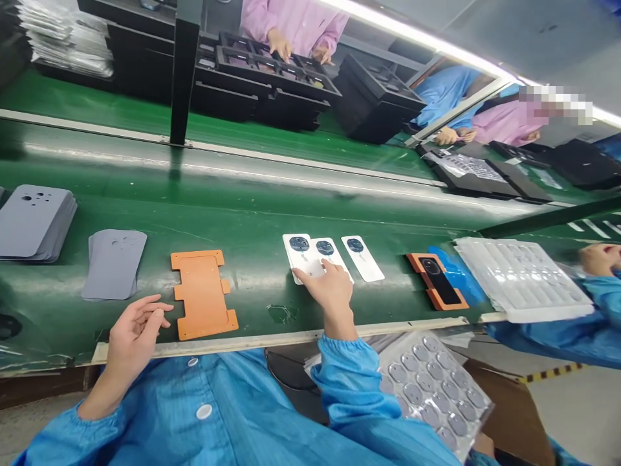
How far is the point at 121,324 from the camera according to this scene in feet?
0.678

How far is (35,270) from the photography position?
0.195m

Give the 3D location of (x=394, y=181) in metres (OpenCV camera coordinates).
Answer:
(0.338, -0.308, 1.129)

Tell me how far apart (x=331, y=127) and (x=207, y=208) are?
2.716ft

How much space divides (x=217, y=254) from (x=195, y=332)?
0.617ft

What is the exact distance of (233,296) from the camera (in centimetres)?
39.1

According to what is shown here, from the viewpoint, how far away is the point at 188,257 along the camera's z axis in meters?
0.347

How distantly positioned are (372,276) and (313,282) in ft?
0.832

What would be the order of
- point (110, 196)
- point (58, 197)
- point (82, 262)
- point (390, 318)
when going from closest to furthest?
point (58, 197) → point (82, 262) → point (110, 196) → point (390, 318)

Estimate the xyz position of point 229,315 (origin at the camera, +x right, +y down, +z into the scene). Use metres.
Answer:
(-0.141, 0.202, 0.347)

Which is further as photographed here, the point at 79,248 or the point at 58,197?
the point at 79,248

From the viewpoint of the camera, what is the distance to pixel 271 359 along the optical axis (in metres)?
1.033

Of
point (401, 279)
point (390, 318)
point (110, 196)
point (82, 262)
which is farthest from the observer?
point (401, 279)

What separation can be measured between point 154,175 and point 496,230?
1.506 metres

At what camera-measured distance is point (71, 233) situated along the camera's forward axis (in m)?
0.246

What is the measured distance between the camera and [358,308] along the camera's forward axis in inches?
22.48

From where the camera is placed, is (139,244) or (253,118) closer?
(139,244)

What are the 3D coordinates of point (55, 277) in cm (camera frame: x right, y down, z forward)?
(-41.9, 10.4, 20.9)

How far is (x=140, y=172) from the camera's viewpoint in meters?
0.392

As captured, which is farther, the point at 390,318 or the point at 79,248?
the point at 390,318

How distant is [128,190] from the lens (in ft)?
1.179

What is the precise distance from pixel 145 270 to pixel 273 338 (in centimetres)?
31.1

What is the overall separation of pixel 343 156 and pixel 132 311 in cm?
108.0
